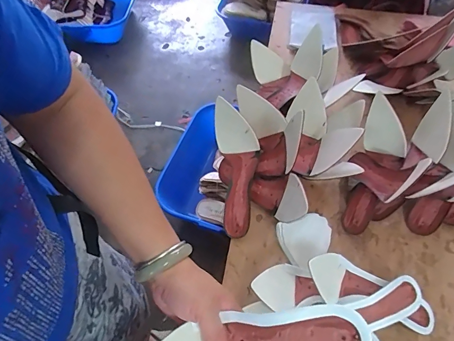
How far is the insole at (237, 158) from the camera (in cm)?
66.9
